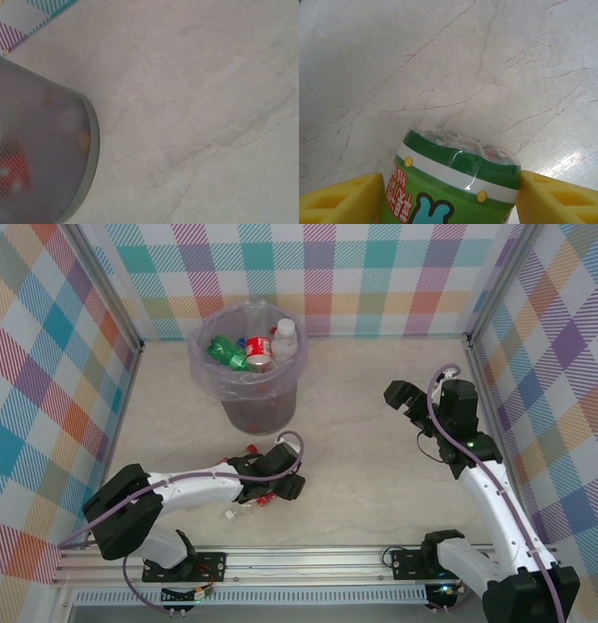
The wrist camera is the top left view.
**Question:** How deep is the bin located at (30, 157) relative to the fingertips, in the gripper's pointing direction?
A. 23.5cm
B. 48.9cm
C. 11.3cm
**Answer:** A

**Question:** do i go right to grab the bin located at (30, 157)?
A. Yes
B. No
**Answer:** B

